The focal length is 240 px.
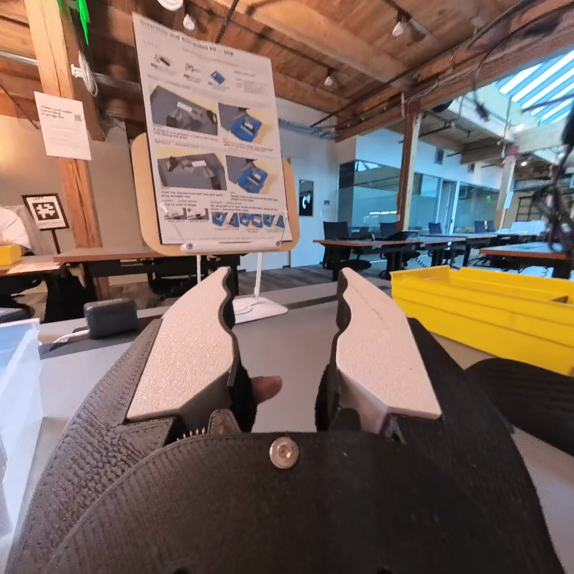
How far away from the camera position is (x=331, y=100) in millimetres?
4779

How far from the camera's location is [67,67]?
1.883 m

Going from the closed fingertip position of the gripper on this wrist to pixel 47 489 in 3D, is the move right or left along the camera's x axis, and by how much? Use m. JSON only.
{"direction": "left", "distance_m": 0.047}

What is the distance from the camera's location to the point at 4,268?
46.10 inches

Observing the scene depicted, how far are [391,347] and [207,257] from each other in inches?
71.88

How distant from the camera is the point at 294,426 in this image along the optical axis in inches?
9.32

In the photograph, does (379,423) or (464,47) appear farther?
(464,47)

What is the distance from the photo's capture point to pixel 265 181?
1.824 ft

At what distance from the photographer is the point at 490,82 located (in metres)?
3.356

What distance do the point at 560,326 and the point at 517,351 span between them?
0.063 metres

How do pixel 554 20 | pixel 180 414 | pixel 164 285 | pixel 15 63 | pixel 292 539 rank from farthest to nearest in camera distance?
pixel 15 63 → pixel 554 20 → pixel 164 285 → pixel 180 414 → pixel 292 539

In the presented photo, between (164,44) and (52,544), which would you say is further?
(164,44)

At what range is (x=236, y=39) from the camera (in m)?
3.328

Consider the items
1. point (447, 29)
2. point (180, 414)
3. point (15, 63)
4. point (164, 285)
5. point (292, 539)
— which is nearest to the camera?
point (292, 539)

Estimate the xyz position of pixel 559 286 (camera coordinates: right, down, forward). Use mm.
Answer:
(487, -1, 430)

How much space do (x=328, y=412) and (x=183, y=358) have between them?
213mm

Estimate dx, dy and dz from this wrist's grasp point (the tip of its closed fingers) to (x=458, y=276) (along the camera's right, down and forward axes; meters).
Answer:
(0.419, -0.015, 0.443)

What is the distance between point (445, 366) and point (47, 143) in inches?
114.09

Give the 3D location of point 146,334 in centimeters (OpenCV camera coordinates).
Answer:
(-4.9, 1.6, 8.3)

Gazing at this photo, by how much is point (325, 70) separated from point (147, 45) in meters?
4.790

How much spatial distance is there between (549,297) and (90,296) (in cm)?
221.7

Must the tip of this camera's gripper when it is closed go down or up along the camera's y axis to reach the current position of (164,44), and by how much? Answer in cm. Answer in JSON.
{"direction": "up", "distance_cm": 46.1}

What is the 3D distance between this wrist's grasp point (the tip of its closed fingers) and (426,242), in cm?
346.7

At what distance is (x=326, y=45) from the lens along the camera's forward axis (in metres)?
3.083

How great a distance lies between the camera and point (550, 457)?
20.4cm

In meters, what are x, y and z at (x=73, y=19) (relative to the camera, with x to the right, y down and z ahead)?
(-2.130, -2.664, 2.401)

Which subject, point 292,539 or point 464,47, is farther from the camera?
point 464,47
